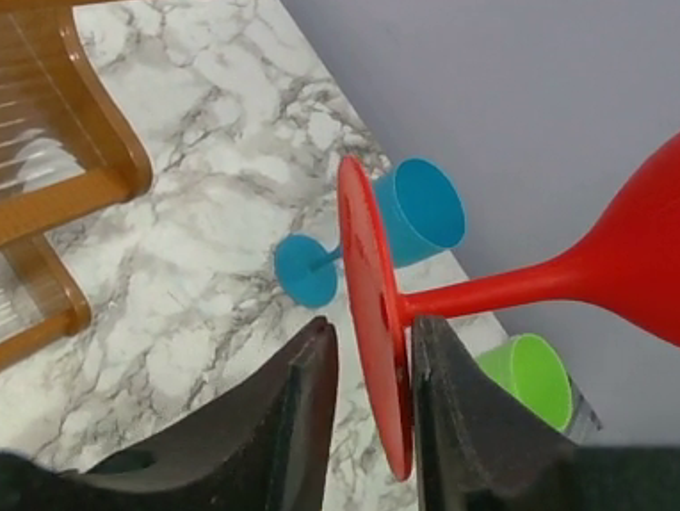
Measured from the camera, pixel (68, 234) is 538 mm away.
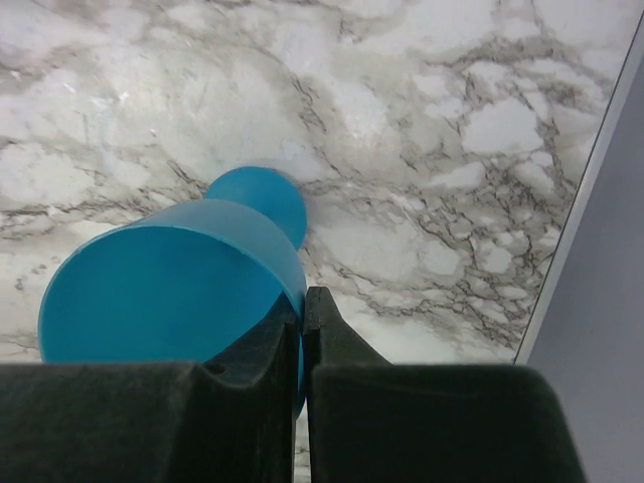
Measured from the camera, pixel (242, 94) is 267 mm away.
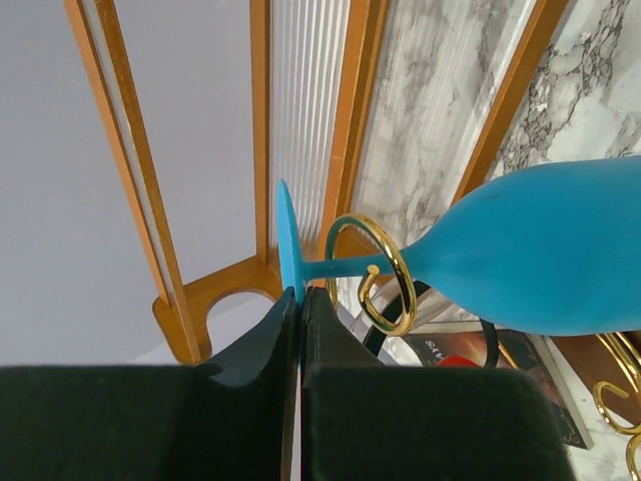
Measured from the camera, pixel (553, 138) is 320 mm away.
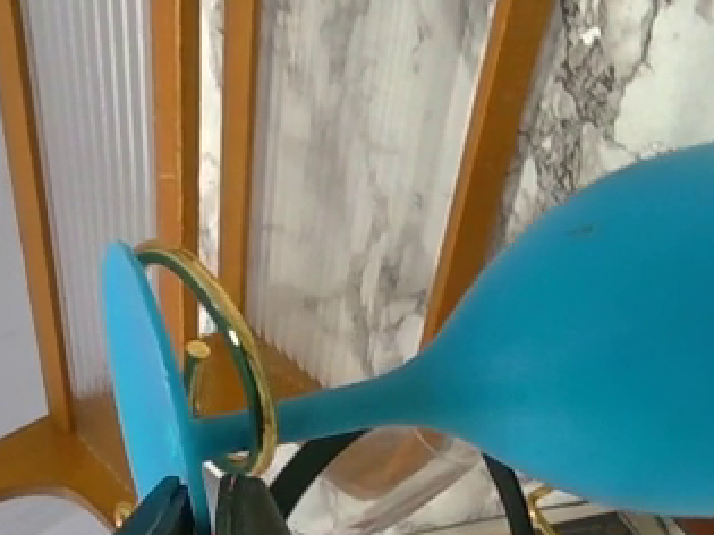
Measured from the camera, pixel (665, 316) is 153 mm away.
